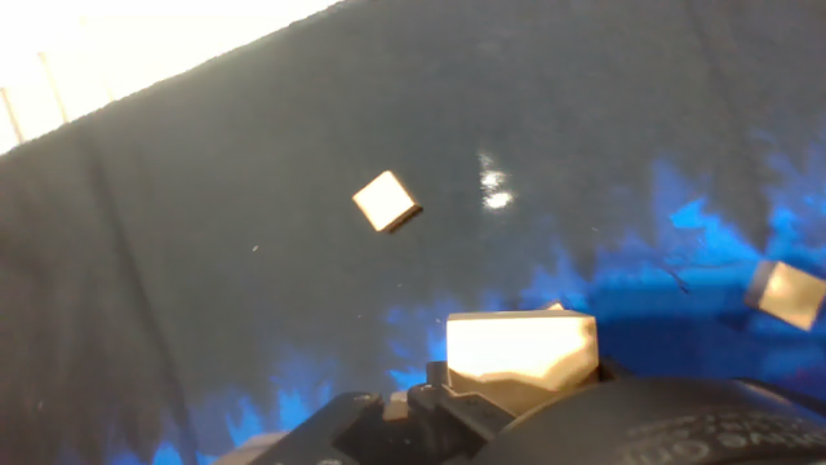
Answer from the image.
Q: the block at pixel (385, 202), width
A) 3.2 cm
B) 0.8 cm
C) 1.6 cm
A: A)
